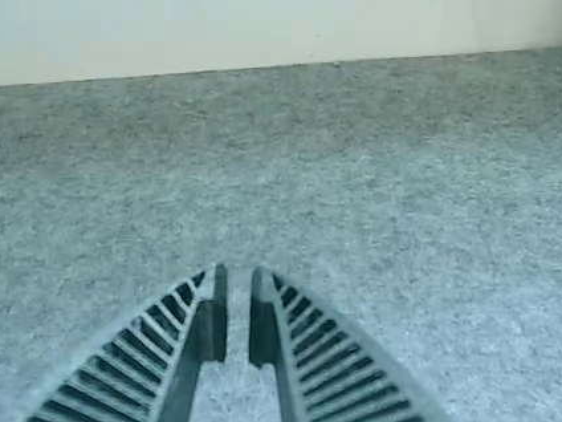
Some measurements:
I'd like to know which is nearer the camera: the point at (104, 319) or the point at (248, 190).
the point at (104, 319)

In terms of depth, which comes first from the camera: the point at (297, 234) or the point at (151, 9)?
the point at (297, 234)

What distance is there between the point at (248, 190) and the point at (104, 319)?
about 10.8 cm

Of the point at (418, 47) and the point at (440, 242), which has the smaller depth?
the point at (440, 242)

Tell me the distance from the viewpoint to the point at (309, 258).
about 30.1 cm

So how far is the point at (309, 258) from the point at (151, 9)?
about 21.9 cm

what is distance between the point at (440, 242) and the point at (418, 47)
about 19.6 cm

